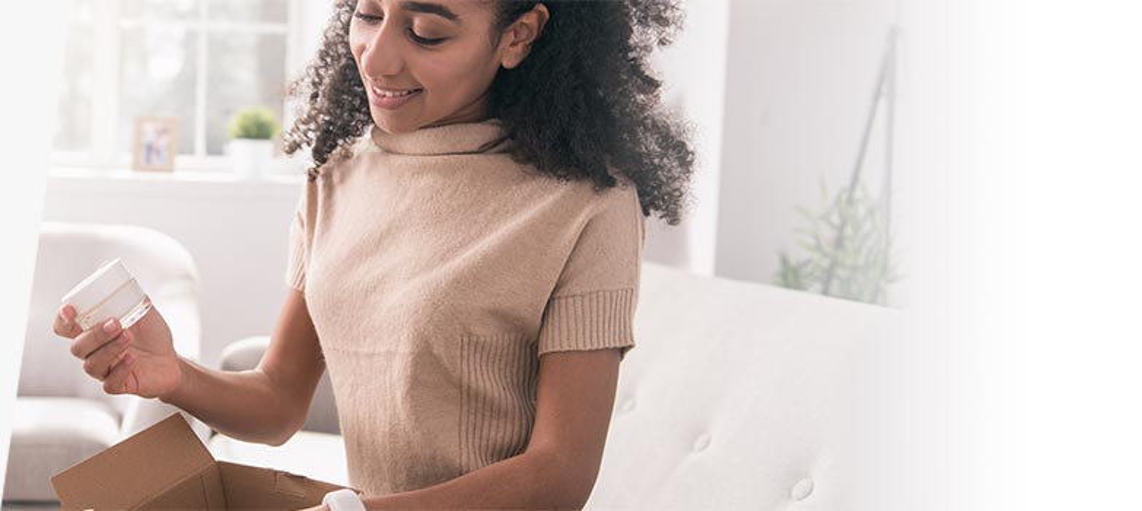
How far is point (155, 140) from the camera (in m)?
3.793
